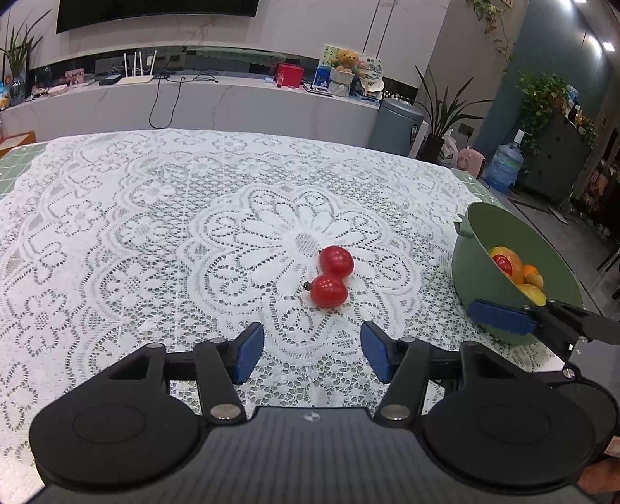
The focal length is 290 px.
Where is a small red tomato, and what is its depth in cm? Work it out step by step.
Position in the image: (328, 291)
Edge pixels: (317, 276), (338, 305)
Span in pixels = sqrt((338 - 317)^2 + (305 - 276)^2) = 36 px
Real span ≈ 2.9 cm
Distance = focal length * real span / span in pixels = 290 * 2.9 / 36 = 23.4 cm
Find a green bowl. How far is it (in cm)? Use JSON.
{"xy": [485, 226], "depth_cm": 33.6}
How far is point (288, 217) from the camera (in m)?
0.327
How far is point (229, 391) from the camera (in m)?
0.070
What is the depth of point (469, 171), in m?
1.924
